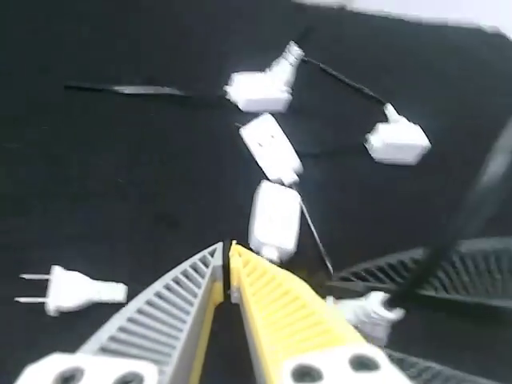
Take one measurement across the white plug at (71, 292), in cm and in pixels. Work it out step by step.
True size ≈ 2.1 cm
Endpoints: (66, 311), (77, 272)
Size in the image = √((77 − 66)² + (311 − 272)²) = 41 px
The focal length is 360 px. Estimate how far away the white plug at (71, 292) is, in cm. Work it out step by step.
Distance from the camera = focal length × true size / size in the image = 360 × 2.1 / 41 = 18.4 cm
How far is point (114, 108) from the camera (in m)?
0.290
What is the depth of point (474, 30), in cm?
59.1
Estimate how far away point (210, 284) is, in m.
0.108
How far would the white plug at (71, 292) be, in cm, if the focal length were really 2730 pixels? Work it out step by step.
Distance from the camera = focal length × true size / size in the image = 2730 × 2.1 / 41 = 139.8 cm
